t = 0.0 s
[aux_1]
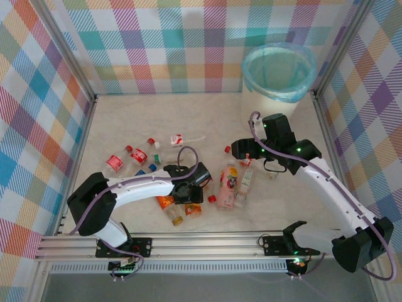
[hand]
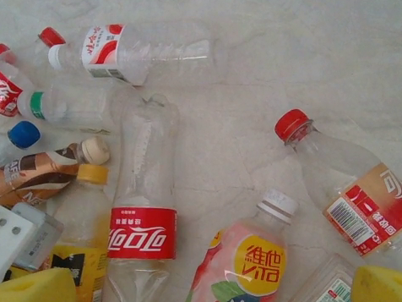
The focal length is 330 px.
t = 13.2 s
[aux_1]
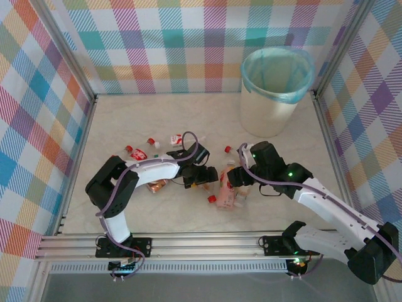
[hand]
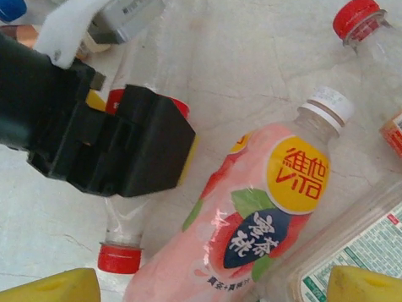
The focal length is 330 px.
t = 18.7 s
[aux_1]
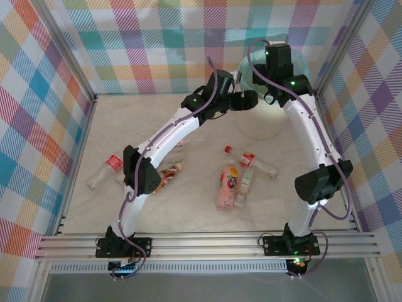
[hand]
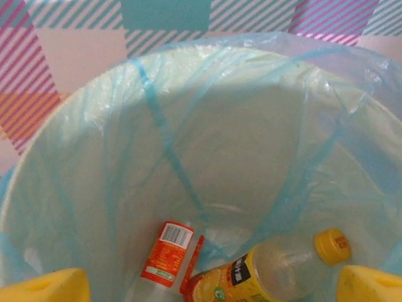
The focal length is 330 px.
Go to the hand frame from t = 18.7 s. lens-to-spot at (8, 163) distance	50.3 centimeters.
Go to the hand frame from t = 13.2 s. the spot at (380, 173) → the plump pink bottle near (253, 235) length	11.1 centimeters.
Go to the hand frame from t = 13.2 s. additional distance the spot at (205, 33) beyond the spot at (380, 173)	6.7 centimeters.
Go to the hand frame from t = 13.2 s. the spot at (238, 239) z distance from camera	19.4 centimeters.
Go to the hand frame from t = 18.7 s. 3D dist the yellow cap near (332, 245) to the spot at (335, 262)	1.5 centimeters.
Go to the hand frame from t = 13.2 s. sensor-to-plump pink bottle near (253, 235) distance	19.2 centimeters.
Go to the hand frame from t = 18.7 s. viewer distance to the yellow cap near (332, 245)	27.7 centimeters.
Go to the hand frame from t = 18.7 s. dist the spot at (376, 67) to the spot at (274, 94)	8.0 centimeters.
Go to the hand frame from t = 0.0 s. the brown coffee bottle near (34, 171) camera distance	37.1 centimeters.
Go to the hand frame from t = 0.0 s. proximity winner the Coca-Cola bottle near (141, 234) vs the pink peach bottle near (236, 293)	The pink peach bottle.
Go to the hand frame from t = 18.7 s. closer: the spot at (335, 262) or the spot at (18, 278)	The spot at (18, 278).
